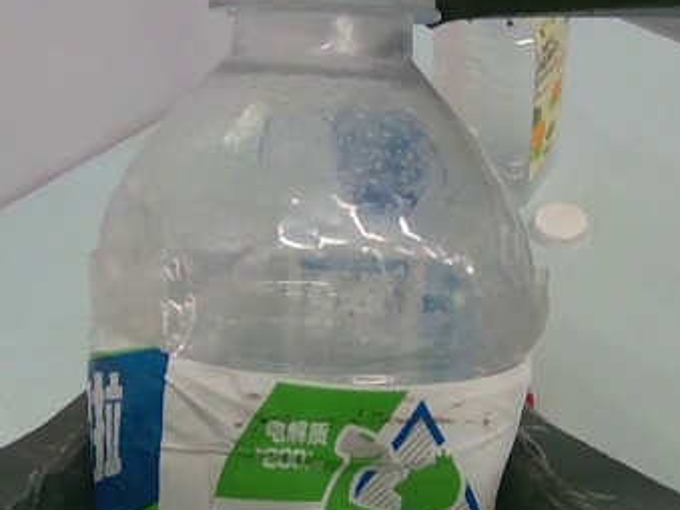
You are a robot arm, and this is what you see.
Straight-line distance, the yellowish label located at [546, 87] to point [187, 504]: 52 cm.
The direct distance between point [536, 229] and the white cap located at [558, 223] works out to 2 cm.
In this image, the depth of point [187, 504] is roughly 9 cm.
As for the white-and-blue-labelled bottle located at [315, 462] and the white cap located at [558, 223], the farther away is the white cap.
